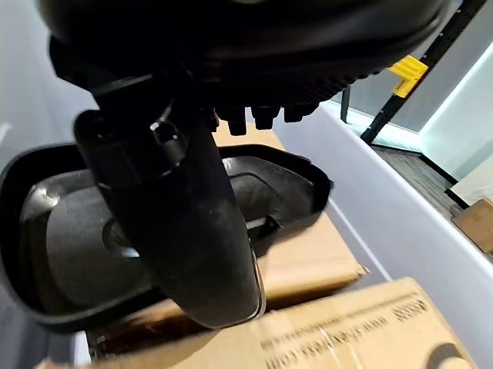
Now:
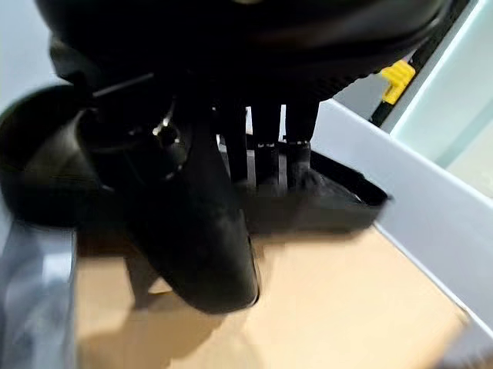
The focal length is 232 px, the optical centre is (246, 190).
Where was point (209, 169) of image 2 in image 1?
on the gripper
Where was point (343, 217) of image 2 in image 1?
[261, 191]
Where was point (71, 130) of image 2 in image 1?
hidden
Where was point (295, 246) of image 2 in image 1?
hidden
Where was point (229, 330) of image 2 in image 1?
hidden
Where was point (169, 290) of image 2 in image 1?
hidden
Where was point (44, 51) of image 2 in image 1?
hidden
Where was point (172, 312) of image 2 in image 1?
hidden
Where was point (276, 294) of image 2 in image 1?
hidden
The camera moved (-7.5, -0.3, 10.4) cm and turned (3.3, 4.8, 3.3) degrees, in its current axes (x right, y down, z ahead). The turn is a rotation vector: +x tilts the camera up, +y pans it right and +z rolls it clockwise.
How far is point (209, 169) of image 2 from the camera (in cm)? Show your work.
In image 1: it moves with the camera, so can't triangulate
Estimated depth ≈ 6.6 cm
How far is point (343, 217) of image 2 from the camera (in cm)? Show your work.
In image 1: (261, 191)
Lens distortion: small
Corrected for the turn = (261, 191) rotated by (-3.3, -4.8, -3.3) degrees = (242, 204)
Parallax in x = 242 − 343 = -101 px
Pixels from centre = 242 − 246 = -4 px
Depth = (focal length × move right − pixels from centre × move ahead) ÷ parallax = (232 × (-7.5) − (-4) × 10.4) ÷ (-101) = (-1740 − (-41.6)) ÷ (-101) = -1698.4 ÷ (-101) = 16.8 cm
